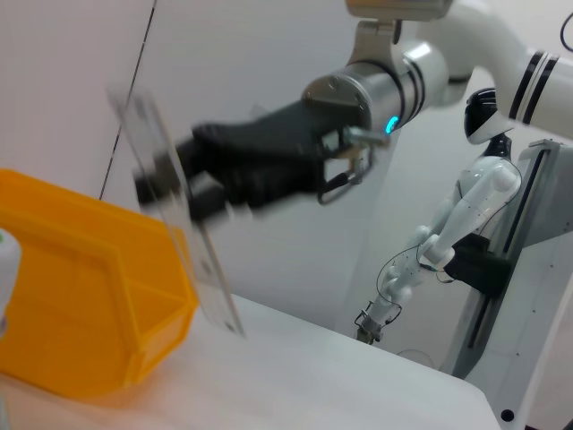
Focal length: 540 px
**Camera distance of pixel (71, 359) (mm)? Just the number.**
387

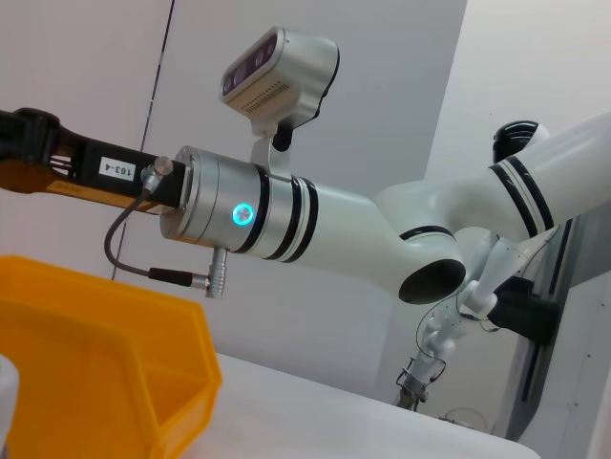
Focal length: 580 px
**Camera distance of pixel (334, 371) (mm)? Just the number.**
814

